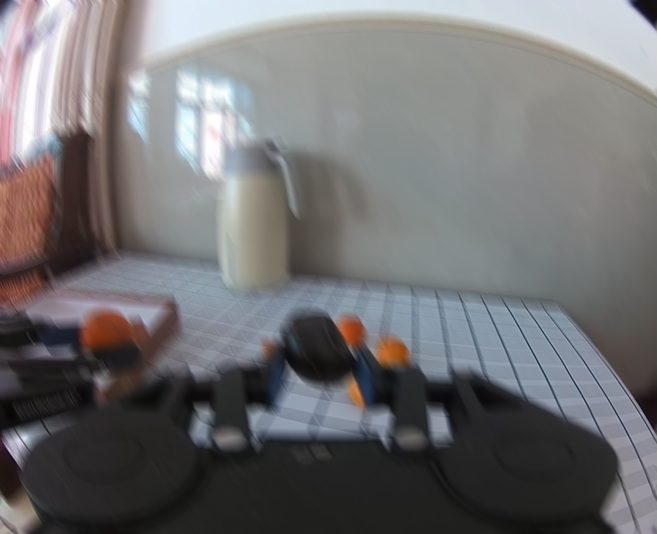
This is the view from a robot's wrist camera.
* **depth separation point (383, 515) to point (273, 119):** 55 cm.
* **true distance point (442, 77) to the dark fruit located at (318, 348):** 59 cm.
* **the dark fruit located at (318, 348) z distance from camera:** 13 cm.
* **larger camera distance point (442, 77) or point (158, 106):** Point (158, 106).
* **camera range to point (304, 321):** 14 cm.
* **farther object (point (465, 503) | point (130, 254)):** Point (130, 254).
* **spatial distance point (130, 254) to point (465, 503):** 101 cm.
